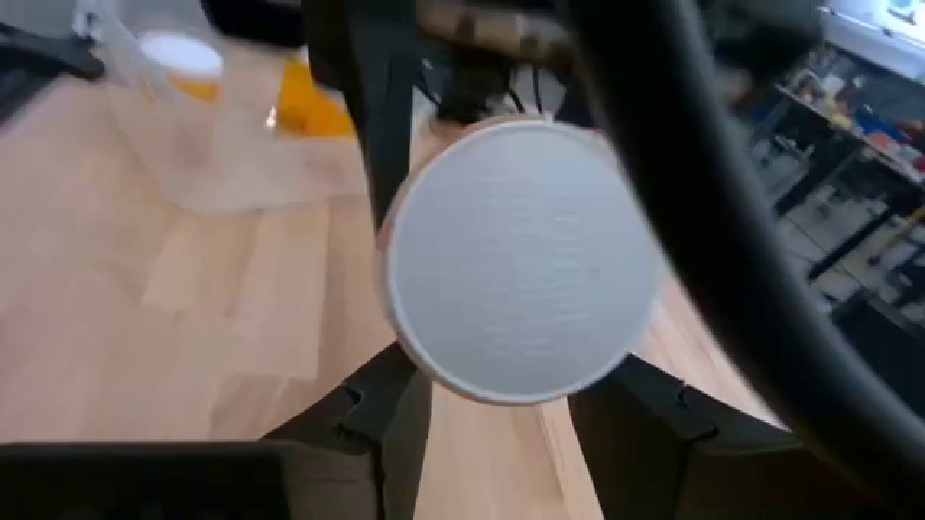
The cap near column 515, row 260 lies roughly 4.6 cm from the fingertips.
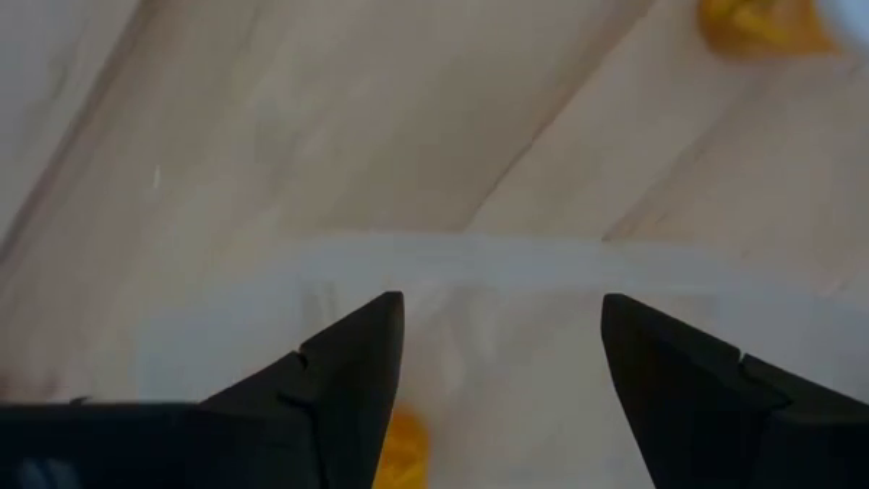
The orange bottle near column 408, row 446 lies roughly 12.3 cm from the fingertips.
